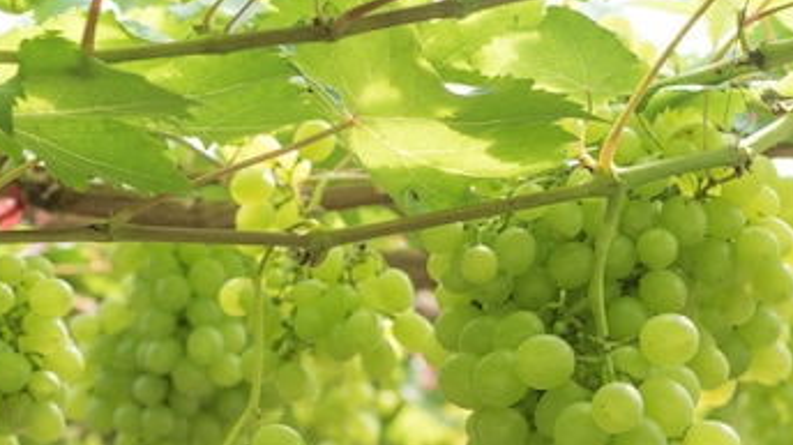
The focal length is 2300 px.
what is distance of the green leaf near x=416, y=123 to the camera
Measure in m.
0.937

